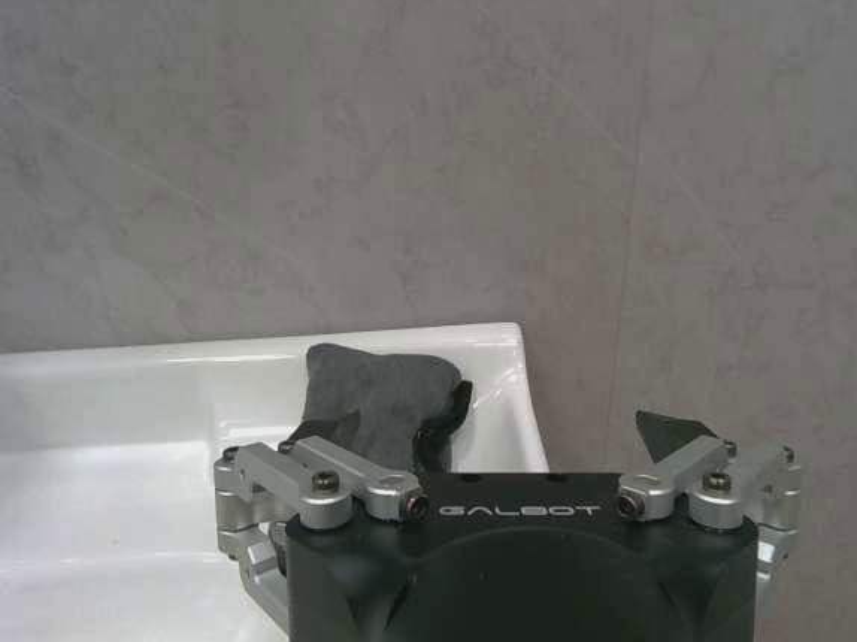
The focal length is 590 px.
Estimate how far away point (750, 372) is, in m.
0.497
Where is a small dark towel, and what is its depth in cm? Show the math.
Location: (393, 409)
Edges: (308, 391), (462, 422)
Span in pixels = sqrt((462 - 308)^2 + (422 - 391)^2) = 157 px
Real span: about 10.2 cm
Distance from the camera = focal length * real span / span in pixels = 590 * 10.2 / 157 = 38.3 cm
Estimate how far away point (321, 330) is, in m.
0.434
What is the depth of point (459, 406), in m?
0.392
